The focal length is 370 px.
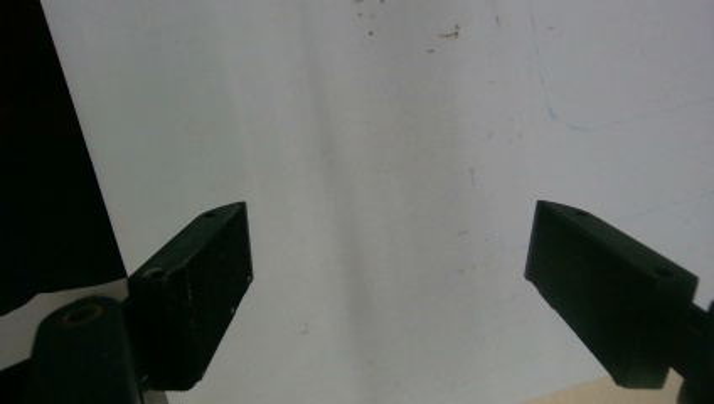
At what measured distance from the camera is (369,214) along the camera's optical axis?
0.804 feet

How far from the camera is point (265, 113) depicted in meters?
0.230

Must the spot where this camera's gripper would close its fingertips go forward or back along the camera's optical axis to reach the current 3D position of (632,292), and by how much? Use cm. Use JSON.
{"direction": "back", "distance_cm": 4.4}

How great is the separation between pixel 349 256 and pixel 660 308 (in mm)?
192

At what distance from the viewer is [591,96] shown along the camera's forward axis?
25.6 centimetres

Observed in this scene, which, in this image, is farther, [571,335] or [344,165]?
[571,335]

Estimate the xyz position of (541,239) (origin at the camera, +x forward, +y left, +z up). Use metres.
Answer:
(0.098, -0.050, -0.010)

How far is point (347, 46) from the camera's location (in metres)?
0.232

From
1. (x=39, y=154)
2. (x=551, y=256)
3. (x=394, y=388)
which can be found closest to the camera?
(x=551, y=256)

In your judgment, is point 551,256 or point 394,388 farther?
point 394,388

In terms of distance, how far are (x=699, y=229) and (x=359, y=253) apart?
0.263 metres

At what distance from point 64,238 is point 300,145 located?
0.155m

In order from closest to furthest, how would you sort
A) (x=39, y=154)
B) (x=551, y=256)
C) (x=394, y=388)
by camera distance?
(x=551, y=256) → (x=39, y=154) → (x=394, y=388)

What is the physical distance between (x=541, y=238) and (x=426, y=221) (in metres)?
0.152

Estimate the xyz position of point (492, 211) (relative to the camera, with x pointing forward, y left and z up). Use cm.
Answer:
(25.6, -9.5, -0.7)

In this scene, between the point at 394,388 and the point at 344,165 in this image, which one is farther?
the point at 394,388

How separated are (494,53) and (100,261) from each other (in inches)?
11.33

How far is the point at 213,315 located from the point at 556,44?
0.273 m

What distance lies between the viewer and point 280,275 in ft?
0.794

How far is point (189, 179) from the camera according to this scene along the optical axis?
22.8cm

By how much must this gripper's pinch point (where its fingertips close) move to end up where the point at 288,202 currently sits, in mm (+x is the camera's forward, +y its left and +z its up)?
(125, 53, 6)

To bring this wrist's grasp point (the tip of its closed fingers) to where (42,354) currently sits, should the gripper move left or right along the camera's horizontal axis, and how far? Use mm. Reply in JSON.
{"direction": "left", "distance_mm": 55}

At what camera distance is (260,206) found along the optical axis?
0.773ft

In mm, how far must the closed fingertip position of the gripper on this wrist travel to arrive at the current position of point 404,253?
144

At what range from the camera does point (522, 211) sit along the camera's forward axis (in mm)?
258

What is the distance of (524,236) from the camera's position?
0.855 feet

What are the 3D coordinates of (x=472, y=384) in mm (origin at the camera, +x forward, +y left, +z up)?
(268, -85, -135)
